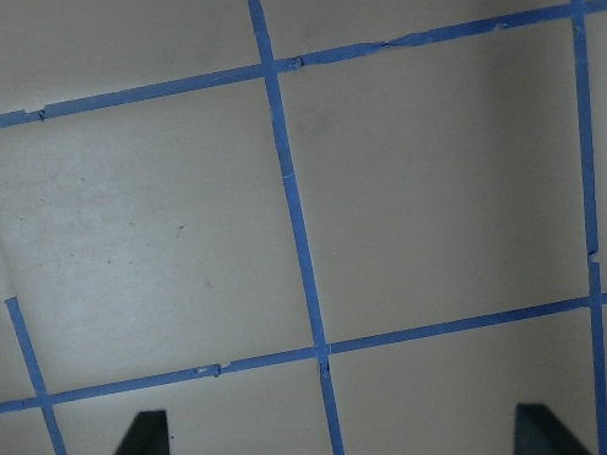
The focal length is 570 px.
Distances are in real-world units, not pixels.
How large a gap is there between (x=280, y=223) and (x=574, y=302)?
0.859ft

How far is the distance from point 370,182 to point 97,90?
0.737 ft

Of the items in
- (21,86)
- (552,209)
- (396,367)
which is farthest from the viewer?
(396,367)

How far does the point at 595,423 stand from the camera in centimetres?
52.7

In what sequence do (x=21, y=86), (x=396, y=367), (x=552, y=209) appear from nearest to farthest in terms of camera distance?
(x=21, y=86), (x=552, y=209), (x=396, y=367)

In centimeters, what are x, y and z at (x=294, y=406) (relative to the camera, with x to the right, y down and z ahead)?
(-0.8, 15.9, 51.1)

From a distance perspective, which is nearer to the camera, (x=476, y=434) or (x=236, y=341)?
(x=236, y=341)

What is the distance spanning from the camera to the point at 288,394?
508 mm

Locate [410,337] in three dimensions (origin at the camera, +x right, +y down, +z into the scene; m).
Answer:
(0.092, 0.096, 0.498)

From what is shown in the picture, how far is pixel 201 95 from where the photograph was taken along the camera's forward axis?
0.437 metres

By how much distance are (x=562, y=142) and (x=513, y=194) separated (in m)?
0.055

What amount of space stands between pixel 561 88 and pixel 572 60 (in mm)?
22

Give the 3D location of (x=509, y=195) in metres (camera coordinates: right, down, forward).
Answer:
(0.168, -0.026, 0.467)

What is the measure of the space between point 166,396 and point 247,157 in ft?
0.736

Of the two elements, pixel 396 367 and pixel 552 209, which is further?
pixel 396 367

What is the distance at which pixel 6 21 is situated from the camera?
418mm

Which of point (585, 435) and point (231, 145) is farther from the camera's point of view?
point (585, 435)

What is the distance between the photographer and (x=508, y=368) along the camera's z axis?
1.669 ft

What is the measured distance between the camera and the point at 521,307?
49.4 cm

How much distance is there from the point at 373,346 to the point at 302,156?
177mm

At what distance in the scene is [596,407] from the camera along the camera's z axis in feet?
1.714

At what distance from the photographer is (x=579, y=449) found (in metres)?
0.122

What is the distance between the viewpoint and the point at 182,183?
455mm
